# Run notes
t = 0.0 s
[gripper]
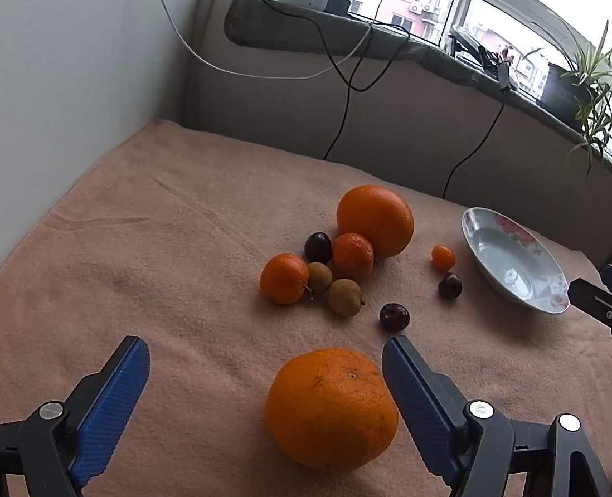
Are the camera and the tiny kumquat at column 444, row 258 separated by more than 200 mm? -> yes
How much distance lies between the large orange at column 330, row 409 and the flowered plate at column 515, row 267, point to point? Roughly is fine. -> 361 mm
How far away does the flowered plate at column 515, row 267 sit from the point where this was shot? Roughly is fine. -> 387 mm
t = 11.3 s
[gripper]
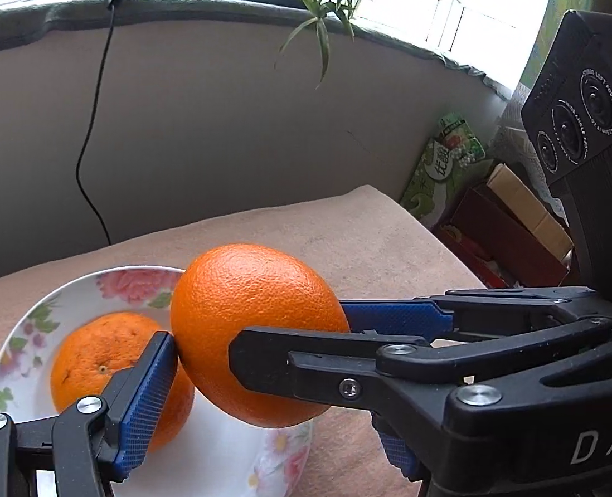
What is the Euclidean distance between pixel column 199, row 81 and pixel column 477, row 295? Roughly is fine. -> 354 mm
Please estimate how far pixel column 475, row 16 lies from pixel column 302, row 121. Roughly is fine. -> 1788 mm
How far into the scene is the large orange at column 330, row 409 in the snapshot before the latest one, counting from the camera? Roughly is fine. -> 144 mm
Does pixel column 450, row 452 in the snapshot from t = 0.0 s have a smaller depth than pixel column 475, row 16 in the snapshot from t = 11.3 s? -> yes
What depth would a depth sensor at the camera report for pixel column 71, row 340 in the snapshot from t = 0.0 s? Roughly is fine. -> 172 mm
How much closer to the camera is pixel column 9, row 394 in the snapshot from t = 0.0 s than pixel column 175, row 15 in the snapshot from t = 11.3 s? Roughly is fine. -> 145 mm
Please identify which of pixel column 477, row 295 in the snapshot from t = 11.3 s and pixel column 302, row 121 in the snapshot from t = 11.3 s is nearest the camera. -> pixel column 477, row 295 in the snapshot from t = 11.3 s
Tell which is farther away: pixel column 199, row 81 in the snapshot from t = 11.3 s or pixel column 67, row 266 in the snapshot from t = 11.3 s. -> pixel column 199, row 81 in the snapshot from t = 11.3 s
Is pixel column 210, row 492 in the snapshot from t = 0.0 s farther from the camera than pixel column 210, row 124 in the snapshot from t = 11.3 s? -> no
